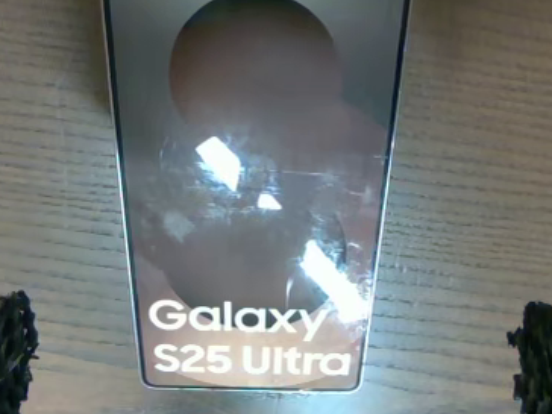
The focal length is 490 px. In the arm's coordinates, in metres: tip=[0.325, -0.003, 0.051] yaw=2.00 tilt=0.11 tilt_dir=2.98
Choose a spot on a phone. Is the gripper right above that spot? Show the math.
Phone: at (252, 109)
Going straight down, the gripper lands at: (273, 210)
Offset right in the image ≈ -0.006 m
Offset up in the image ≈ 0.030 m
Image right, in the arm's axes = (cos(yaw), sin(yaw)) = (cos(2.00), sin(2.00)) = (-0.416, 0.909)
Image up, in the arm's axes = (-sin(yaw), cos(yaw)) = (-0.909, -0.416)
Move = offset right × image right + offset up × image up = -0.006 × (-0.416, 0.909) + 0.030 × (-0.909, -0.416) = (-0.025, -0.018) m
Target = tip + move = (0.325, -0.003) + (-0.025, -0.018) = (0.300, -0.021) m
Distance to move = √((-0.025)² + (-0.018)²) = 0.031 m
Lined up (within 0.02 m)? 0.031 ≥ 0.02, so no
